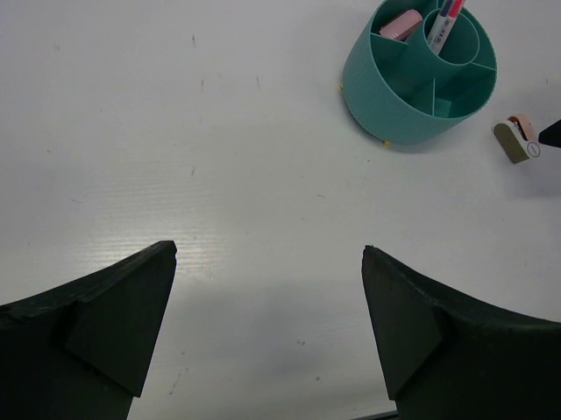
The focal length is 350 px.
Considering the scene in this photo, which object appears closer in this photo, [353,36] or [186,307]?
[186,307]

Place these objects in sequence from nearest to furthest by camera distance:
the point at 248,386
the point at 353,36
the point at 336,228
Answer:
the point at 248,386, the point at 336,228, the point at 353,36

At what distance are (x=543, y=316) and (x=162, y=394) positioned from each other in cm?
45.7

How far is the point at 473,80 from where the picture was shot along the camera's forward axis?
1.242ft

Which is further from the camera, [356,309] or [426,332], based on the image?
[356,309]

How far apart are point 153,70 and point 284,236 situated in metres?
0.232

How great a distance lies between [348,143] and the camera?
16.20 inches

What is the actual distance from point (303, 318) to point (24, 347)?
0.319 meters

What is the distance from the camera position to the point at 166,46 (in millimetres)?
384

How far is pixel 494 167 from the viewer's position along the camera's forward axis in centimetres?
45.3

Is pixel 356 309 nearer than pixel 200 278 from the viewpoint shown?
No

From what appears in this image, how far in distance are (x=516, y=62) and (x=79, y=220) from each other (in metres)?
0.609

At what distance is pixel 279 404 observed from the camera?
13.47 inches

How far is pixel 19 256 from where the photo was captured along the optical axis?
12.43 inches

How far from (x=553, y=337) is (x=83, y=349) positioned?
93 millimetres

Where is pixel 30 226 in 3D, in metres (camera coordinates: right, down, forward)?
(-0.237, 0.012, 0.322)

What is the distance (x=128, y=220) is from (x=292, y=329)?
7.87 inches

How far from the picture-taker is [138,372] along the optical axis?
11.3 centimetres

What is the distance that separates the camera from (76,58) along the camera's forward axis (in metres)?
0.360

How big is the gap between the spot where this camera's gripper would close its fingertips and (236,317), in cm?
22.1

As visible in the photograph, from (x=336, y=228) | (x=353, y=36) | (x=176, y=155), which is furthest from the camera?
(x=353, y=36)

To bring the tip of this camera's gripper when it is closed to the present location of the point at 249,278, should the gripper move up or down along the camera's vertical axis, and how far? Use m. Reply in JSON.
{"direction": "down", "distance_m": 0.051}

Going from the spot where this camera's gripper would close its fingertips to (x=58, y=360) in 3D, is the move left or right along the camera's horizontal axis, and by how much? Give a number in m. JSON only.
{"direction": "left", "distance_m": 0.042}

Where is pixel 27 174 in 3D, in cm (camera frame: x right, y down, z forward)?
(-24.5, -3.7, 32.9)

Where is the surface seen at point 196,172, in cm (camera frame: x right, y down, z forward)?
(-8.9, -4.3, 36.5)

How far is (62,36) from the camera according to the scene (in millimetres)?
361

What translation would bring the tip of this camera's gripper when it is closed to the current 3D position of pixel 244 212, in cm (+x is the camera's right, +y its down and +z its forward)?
(-3.2, -1.8, 21.9)
